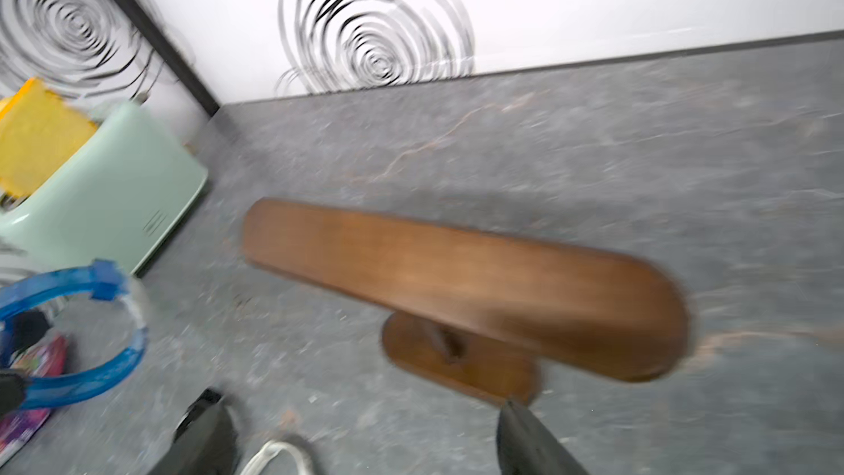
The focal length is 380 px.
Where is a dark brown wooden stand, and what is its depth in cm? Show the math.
Pixel: (466, 362)
Edge pixels: (382, 332), (539, 388)
Apparent span = sqrt((539 - 382)^2 + (388 - 332)^2) = 167 px
True span ≈ 12.4 cm
Depth = focal length * true span / apparent span = 380 * 12.4 / 167 = 28.2 cm
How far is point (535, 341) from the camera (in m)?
0.15
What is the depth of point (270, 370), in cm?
37.1
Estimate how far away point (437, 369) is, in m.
0.29
